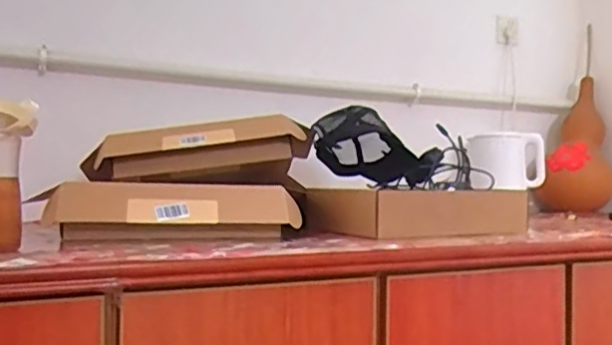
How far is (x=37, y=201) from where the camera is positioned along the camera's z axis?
102.9cm

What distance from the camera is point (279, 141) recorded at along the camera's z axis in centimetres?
115.7

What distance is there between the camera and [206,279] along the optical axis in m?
0.791

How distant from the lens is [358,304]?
0.867 m

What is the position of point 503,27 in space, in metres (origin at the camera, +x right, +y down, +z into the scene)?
(0.528, -0.387, 1.606)

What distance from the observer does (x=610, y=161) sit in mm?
1631

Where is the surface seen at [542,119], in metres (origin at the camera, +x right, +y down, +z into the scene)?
(0.646, -0.146, 1.643)

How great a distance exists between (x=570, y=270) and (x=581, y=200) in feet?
2.187

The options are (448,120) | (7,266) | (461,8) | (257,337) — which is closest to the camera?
(7,266)

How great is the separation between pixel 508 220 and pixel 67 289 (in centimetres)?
74.5

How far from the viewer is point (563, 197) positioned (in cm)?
162.8

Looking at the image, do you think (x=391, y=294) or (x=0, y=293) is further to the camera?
(x=391, y=294)

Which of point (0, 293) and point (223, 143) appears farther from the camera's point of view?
point (223, 143)

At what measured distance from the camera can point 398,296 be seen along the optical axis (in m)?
0.899

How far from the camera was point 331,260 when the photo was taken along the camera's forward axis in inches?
33.36

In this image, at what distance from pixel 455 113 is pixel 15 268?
117.2cm

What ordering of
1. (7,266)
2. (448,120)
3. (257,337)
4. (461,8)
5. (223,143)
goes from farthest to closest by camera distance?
(461,8)
(448,120)
(223,143)
(257,337)
(7,266)

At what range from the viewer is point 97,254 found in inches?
29.03

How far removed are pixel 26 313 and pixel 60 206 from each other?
0.235 metres

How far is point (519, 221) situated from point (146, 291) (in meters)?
0.674

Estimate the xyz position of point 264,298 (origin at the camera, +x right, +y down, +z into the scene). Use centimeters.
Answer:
(-5.7, 17.2, 82.2)

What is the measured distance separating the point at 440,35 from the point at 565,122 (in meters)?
0.452

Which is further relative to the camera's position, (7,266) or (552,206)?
(552,206)
